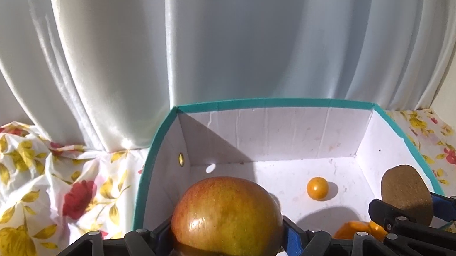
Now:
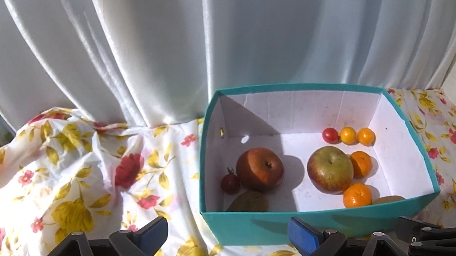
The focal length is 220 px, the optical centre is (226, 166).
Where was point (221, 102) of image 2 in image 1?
[181, 121]
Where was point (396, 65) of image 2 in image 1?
[384, 82]
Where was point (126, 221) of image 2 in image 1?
out of view
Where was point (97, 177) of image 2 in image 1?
[45, 204]
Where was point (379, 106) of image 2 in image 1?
[370, 125]
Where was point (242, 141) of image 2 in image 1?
[207, 170]
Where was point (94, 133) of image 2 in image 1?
[49, 154]
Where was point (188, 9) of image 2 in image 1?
[151, 13]
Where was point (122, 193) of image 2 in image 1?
[69, 225]
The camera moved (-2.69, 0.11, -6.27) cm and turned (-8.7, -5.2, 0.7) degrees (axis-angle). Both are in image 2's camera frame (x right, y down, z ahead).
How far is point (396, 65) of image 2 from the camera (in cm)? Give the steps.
Match in image 1: (384, 82)
Lens distortion: too large to triangulate
Estimated depth ~ 36.7 cm
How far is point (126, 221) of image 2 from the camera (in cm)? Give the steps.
Match in image 1: out of view, so can't triangulate
Estimated depth ~ 32.8 cm
